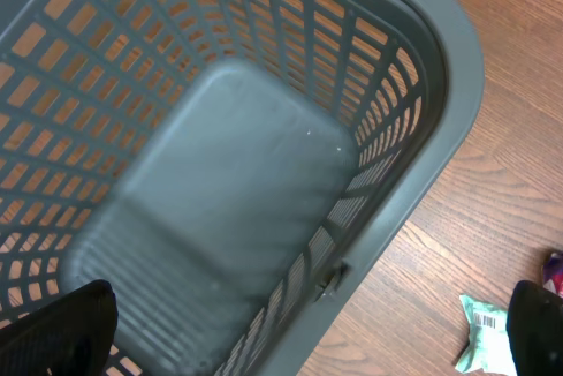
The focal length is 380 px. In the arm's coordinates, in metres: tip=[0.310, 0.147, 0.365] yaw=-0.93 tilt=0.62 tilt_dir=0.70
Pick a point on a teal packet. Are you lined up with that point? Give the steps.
Teal packet: pixel (486, 354)
Where the gripper would land, going straight down: (315, 245)
Offset right in the image ≈ 0.194 m
Offset up in the image ≈ -0.118 m
Image right, in the arm's axes = (cos(yaw), sin(yaw)) = (cos(-0.93), sin(-0.93)) = (0.598, -0.802)
Image up, in the arm's axes = (-sin(yaw), cos(yaw)) = (0.802, 0.598)
Move = offset right * image right + offset up * image up = 0.194 * (0.598, -0.802) + (-0.118) * (0.802, 0.598) = (0.021, -0.226) m
Goal = tip + move = (0.310, 0.147) + (0.021, -0.226) = (0.331, -0.079) m
Distance to move = sqrt(0.021^2 + (-0.226)^2) = 0.227 m
Lined up (within 0.02 m)? 0.227 >= 0.02, so no
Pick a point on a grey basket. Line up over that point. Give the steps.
Grey basket: pixel (295, 66)
Where the gripper would land, going straight down: (315, 245)
Offset right in the image ≈ -0.022 m
Offset up in the image ≈ 0.190 m
Image right, in the arm's axes = (cos(yaw), sin(yaw)) = (cos(-0.93), sin(-0.93)) = (0.598, -0.802)
Image up, in the arm's axes = (-sin(yaw), cos(yaw)) = (0.802, 0.598)
Move = offset right * image right + offset up * image up = -0.022 * (0.598, -0.802) + 0.190 * (0.802, 0.598) = (0.139, 0.131) m
Goal = tip + move = (0.310, 0.147) + (0.139, 0.131) = (0.449, 0.278) m
Distance to move = sqrt(0.139^2 + 0.131^2) = 0.191 m
Already lined up (within 0.02 m)? 0.191 >= 0.02, so no
